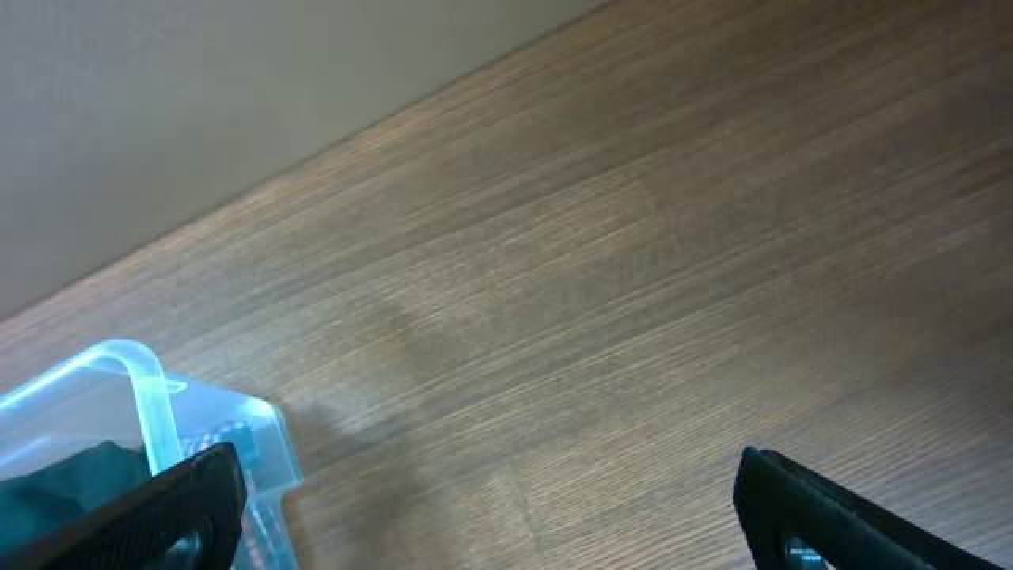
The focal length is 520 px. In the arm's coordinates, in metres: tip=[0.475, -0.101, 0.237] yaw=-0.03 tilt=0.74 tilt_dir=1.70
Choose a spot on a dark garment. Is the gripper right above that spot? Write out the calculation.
Dark garment: pixel (48, 497)
Spot straight below the gripper: (558, 452)
Error right in the image ~ -0.281 m
Error up in the image ~ -0.026 m
Image right, in the arm's axes = (cos(yaw), sin(yaw)) = (cos(-0.03), sin(-0.03)) = (1.000, -0.030)
Image up, in the arm's axes = (-sin(yaw), cos(yaw)) = (0.030, 1.000)
Move = error right * image right + error up * image up = -0.281 * (1.000, -0.030) + (-0.026) * (0.030, 1.000) = (-0.282, -0.018) m
Target = tip + move = (0.475, -0.101) + (-0.282, -0.018) = (0.193, -0.119) m
Distance to move = sqrt((-0.282)**2 + (-0.018)**2) = 0.283 m
Lined up (within 0.02 m)? 0.283 >= 0.02, so no
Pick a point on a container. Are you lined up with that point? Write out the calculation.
Container: pixel (106, 398)
Spot straight below the gripper: (558, 452)
Error right in the image ~ -0.238 m
Error up in the image ~ 0.027 m
Image right, in the arm's axes = (cos(yaw), sin(yaw)) = (cos(-0.03), sin(-0.03)) = (1.000, -0.030)
Image up, in the arm's axes = (-sin(yaw), cos(yaw)) = (0.030, 1.000)
Move = error right * image right + error up * image up = -0.238 * (1.000, -0.030) + 0.027 * (0.030, 1.000) = (-0.237, 0.034) m
Target = tip + move = (0.475, -0.101) + (-0.237, 0.034) = (0.238, -0.067) m
Distance to move = sqrt((-0.237)**2 + 0.034**2) = 0.239 m
Lined up (within 0.02 m)? 0.239 >= 0.02, so no
